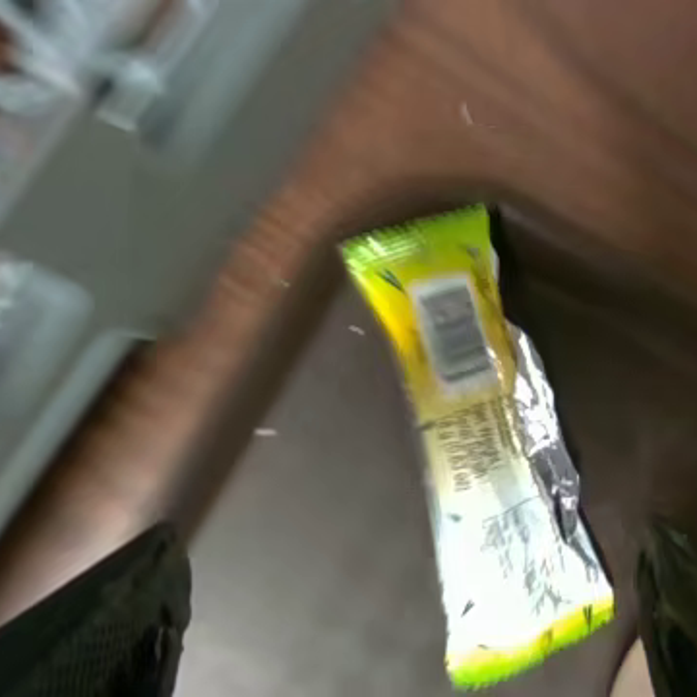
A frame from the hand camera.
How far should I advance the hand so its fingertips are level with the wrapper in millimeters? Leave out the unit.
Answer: 68
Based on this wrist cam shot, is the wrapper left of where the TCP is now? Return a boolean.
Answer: False
